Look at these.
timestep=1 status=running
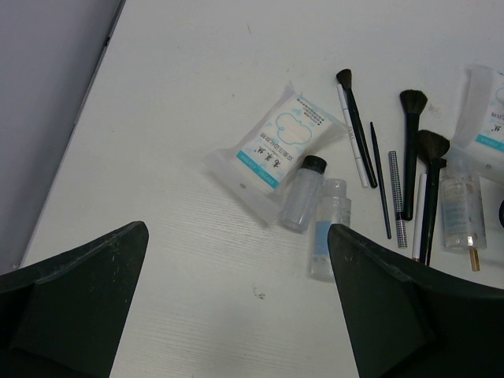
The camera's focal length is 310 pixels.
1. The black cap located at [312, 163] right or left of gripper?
Right
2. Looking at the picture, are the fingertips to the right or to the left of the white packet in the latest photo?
Left
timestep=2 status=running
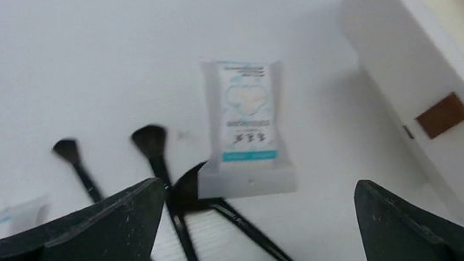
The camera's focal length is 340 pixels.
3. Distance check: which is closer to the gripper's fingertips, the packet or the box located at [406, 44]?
The box
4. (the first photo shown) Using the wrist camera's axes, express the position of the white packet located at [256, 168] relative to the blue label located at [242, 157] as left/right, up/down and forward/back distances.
1.7 centimeters to the right, 1.4 centimeters down, 0.3 centimeters back
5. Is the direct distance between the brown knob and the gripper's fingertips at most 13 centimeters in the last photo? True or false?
False
